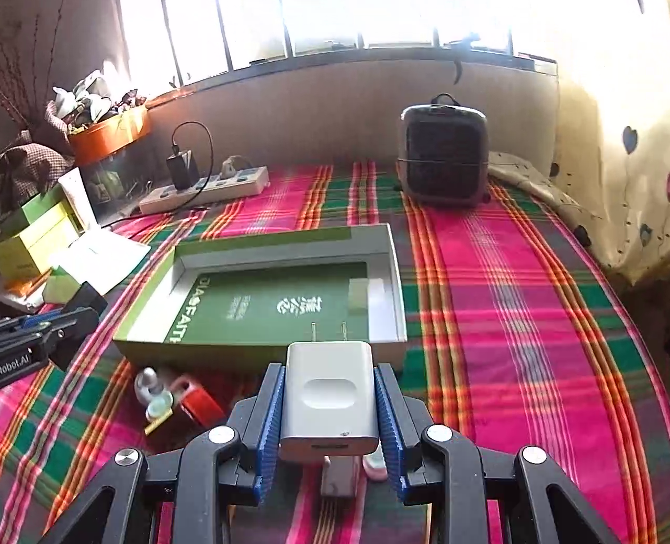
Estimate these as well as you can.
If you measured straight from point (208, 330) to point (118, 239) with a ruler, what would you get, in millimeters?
~268mm.
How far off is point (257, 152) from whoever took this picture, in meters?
~0.650m.
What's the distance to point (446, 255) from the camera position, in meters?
~0.322m.
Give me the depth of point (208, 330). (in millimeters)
~272mm.
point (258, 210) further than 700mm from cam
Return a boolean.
False
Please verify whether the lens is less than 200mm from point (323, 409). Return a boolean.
True
